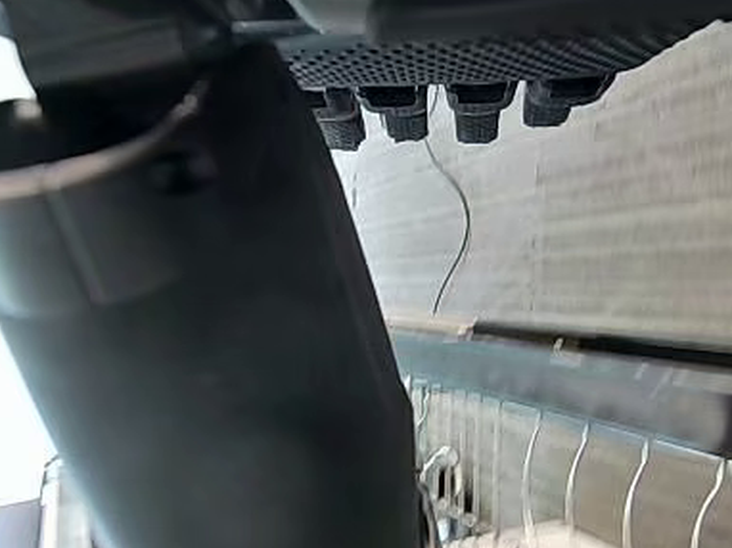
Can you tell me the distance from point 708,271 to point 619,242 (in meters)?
0.155

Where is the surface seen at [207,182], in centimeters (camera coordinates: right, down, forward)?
(-1.4, -0.8, 5.3)

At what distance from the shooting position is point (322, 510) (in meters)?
0.064

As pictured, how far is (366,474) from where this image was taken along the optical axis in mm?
66

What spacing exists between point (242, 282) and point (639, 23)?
0.046m

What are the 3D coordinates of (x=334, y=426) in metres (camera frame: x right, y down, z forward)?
(-0.003, 0.016, 0.063)

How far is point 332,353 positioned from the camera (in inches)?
2.44

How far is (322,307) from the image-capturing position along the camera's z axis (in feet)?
0.201

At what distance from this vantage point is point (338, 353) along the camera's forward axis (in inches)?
2.46

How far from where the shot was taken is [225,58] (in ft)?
0.182

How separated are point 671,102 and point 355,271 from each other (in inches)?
34.83

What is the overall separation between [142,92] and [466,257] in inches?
47.28

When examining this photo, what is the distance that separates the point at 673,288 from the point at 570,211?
0.794 ft

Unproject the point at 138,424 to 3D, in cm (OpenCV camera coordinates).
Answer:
(-2.1, 1.4, 5.7)

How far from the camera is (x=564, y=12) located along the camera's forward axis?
0.052 meters

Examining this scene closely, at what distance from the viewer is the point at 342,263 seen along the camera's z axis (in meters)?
0.064

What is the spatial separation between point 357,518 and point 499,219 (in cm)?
111.4

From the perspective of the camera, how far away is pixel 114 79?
5.3 cm
